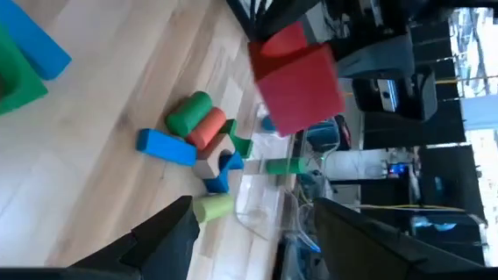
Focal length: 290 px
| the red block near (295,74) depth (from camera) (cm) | 12 |
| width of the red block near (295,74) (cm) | 3 |
